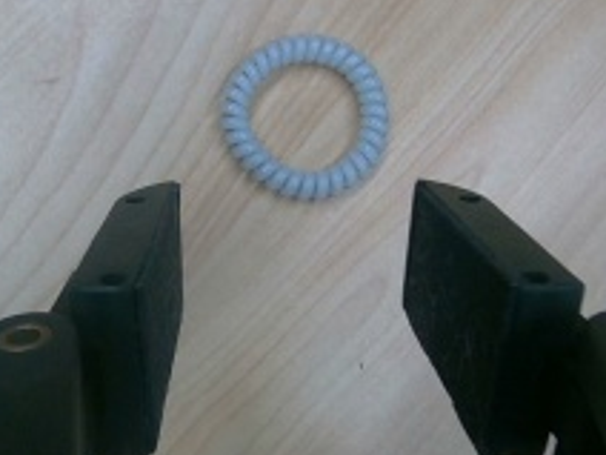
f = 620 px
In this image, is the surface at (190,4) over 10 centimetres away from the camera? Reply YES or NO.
YES
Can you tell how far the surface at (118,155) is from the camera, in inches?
7.6 inches
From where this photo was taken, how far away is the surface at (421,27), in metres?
0.209 metres
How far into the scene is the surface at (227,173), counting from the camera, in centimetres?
19.8 centimetres
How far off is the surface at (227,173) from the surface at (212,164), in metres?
0.005 metres
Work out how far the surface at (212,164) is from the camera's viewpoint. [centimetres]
19.7 centimetres
